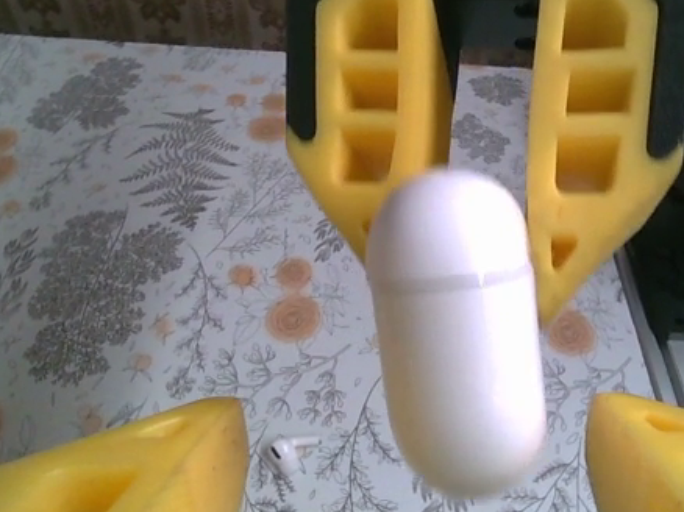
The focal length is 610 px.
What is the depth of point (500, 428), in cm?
7.3
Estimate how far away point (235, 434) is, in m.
0.086
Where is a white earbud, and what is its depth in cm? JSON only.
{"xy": [280, 453], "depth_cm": 36.8}
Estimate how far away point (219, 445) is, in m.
0.080
